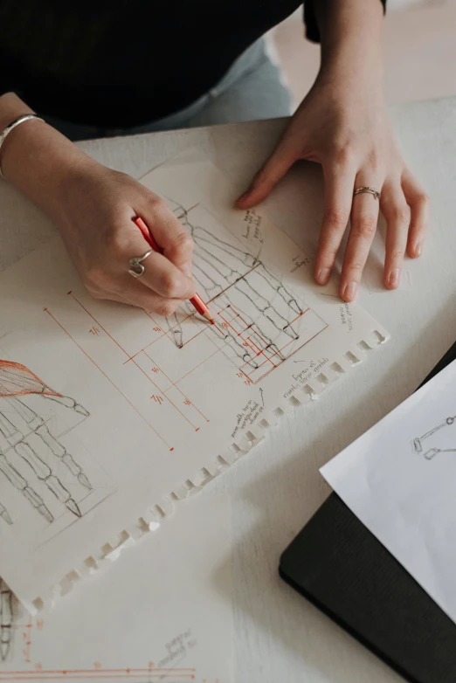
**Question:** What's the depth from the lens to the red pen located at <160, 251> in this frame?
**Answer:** roughly 69.4 cm

